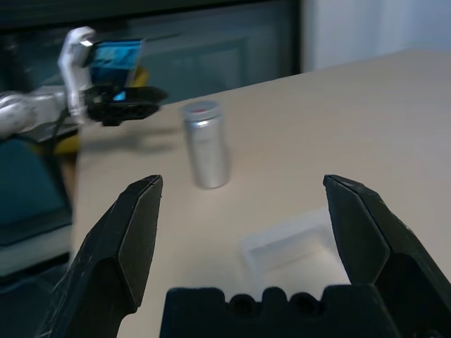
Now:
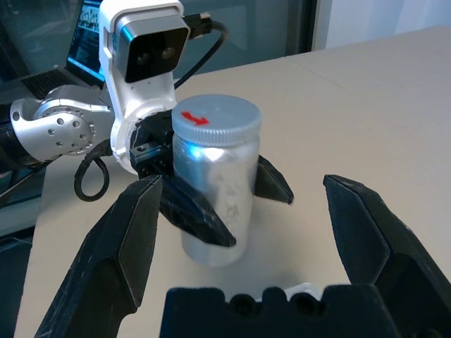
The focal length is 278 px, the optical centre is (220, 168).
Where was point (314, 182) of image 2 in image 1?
[327, 167]
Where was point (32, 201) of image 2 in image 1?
[40, 237]
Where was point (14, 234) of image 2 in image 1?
[22, 271]
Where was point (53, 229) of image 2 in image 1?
[91, 221]
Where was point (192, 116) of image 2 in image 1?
moved
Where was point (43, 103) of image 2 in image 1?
moved
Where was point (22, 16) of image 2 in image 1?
[42, 62]
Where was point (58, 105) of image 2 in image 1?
moved
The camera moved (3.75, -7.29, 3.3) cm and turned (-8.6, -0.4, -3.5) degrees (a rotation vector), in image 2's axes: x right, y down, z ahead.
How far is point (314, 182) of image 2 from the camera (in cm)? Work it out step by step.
Same point in image 1: (327, 167)
Lens distortion: small
Corrected for the turn = (327, 167) rotated by (8.6, 0.4, 3.5) degrees = (331, 132)
Parallax in y = 132 - 182 = -50 px
Pixels from centre = 132 - 168 = -36 px
Depth = (focal length × move down - pixels from centre × move ahead) / parallax = (278 × (-7.29) - (-36) × 3.3) / (-50) = (-2026.62 - (-118.8)) / (-50) = -1907.82 / (-50) = 38.2 cm
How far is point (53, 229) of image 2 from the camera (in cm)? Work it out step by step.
Same point in image 1: (91, 221)
Lens distortion: small
Corrected for the turn = (91, 221) rotated by (8.6, 0.4, 3.5) degrees = (94, 171)
Parallax in y = 171 - 229 = -58 px
Pixels from centre = 171 - 168 = 3 px
Depth = (focal length × move down - pixels from centre × move ahead) / parallax = (278 × (-7.29) - 3 × 3.3) / (-58) = (-2026.62 - 9.9) / (-58) = -2036.52 / (-58) = 35.1 cm
